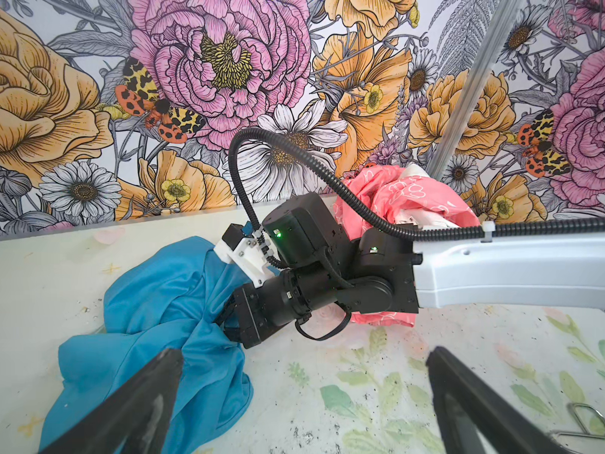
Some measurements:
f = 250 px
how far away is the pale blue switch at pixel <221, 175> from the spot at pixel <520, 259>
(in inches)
no pale blue switch in this image
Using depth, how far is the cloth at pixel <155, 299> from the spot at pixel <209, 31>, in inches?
17.2 in
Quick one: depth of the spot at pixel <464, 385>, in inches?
3.1 in
